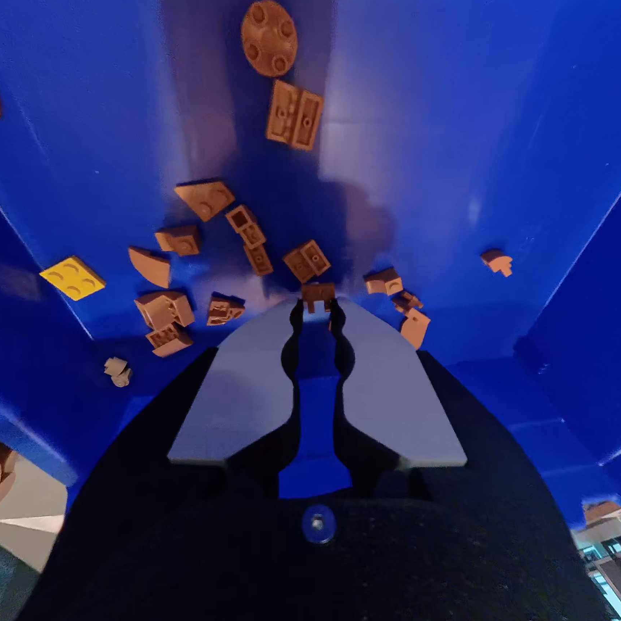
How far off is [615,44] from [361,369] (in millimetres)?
140

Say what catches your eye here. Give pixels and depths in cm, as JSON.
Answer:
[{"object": "round plate", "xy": [269, 37], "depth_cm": 8.8}, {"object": "yellow plate", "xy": [72, 277], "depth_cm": 12.6}, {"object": "blue bin", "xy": [497, 125], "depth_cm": 11.2}, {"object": "square plate", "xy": [306, 261], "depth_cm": 13.5}]

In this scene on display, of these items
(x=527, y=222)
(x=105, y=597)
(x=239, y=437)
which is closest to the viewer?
(x=105, y=597)

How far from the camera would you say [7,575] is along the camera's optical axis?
6.647ft

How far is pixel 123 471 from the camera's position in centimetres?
6.0

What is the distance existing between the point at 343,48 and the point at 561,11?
7.0cm

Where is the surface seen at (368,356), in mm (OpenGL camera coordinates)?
(19, -15, -92)

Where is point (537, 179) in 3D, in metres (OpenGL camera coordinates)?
(0.099, 0.056, -0.127)

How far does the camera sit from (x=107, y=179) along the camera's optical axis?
10.9 centimetres

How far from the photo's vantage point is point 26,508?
0.851 ft

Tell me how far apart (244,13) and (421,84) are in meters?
0.059

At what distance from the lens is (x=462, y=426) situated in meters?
0.069

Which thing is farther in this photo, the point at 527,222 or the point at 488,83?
the point at 527,222

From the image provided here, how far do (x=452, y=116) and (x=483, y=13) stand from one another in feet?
0.085

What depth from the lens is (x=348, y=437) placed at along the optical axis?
0.069 meters

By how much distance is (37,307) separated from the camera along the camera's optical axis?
0.405 feet

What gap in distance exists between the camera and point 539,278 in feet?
0.536
